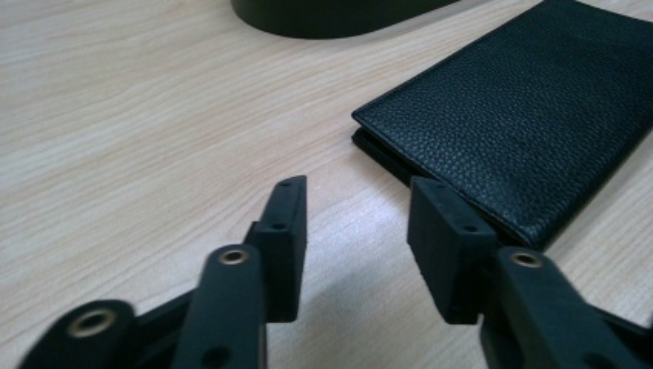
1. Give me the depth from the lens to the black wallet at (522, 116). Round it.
15 cm
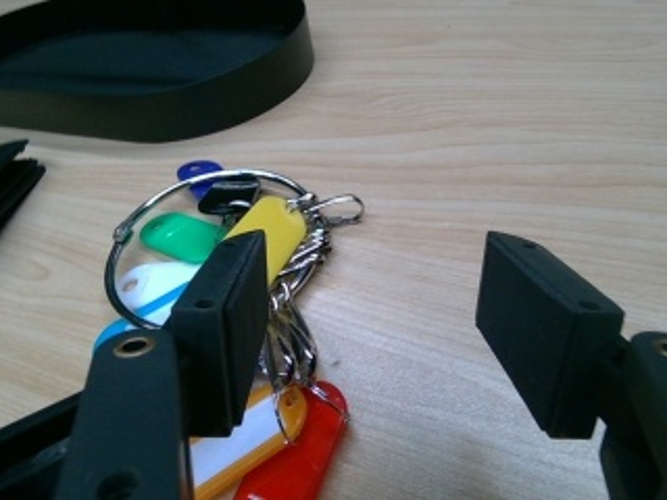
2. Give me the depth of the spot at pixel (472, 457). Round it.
12 cm
